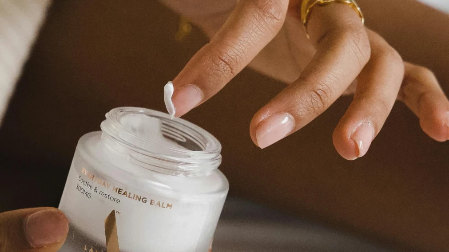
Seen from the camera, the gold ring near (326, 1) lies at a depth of 41.3 centimetres.
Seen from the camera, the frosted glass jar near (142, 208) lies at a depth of 39.5 centimetres.
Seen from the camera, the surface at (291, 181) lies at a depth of 55.9 centimetres.
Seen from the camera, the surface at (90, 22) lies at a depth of 57.5 centimetres.
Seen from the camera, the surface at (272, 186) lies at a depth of 56.5 centimetres.
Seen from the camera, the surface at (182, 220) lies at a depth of 40.0 centimetres.
